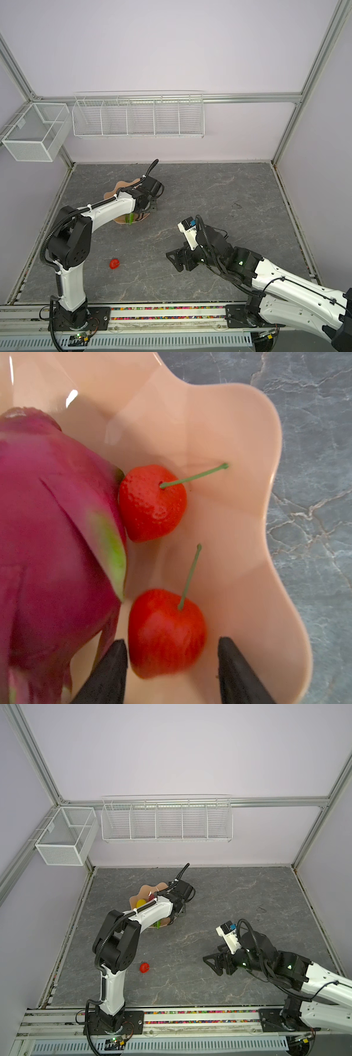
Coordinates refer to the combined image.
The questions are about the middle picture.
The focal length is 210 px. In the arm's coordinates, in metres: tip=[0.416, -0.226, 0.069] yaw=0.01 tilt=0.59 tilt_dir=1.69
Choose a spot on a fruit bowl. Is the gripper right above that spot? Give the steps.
Fruit bowl: pixel (237, 432)
Spot straight below the gripper: (164, 654)
Gap right in the image ~ 0.032 m
Gap up in the image ~ 0.092 m
Image right, in the arm's axes = (cos(yaw), sin(yaw)) = (cos(0.01), sin(0.01)) = (1.000, 0.010)
Image up, in the arm's axes = (-sin(yaw), cos(yaw)) = (-0.010, 1.000)
Move = gap right * image right + gap up * image up = 0.032 * (1.000, 0.010) + 0.092 * (-0.010, 1.000) = (0.031, 0.092) m
Goal = tip + move = (0.416, -0.226) + (0.031, 0.092) = (0.447, -0.134) m
Length of the move = sqrt(0.031**2 + 0.092**2) = 0.097 m
Lined up (within 0.02 m)? 0.097 >= 0.02, so no
